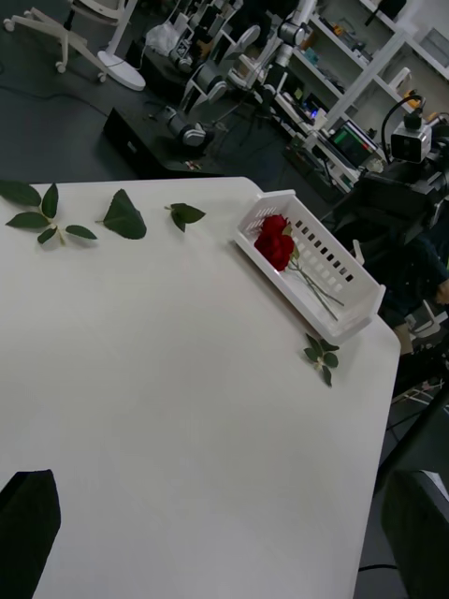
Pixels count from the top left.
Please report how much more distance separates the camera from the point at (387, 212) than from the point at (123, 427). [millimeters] 103
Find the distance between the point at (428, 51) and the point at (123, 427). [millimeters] 6428
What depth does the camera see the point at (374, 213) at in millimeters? 530
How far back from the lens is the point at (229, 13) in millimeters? 2161
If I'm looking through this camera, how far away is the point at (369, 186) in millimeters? 523
